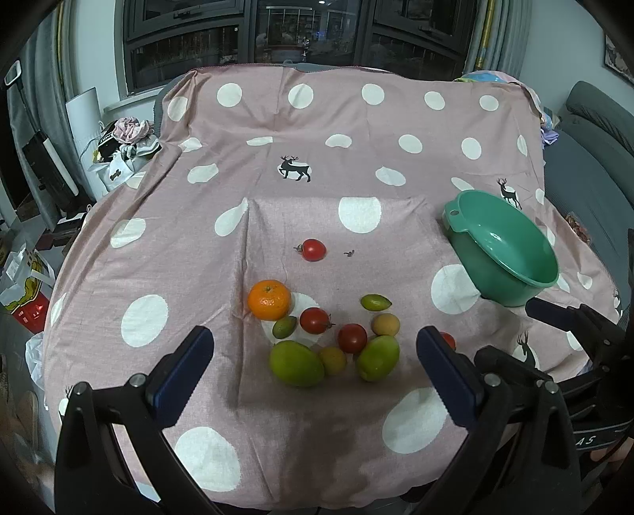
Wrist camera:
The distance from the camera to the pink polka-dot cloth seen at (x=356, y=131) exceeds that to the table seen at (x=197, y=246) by 11 inches.
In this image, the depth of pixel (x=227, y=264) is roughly 10 inches.
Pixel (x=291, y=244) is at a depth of 13 inches.
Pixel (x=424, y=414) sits 7 inches from the camera.
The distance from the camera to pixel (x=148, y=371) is 7 inches.
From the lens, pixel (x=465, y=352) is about 8 inches away.
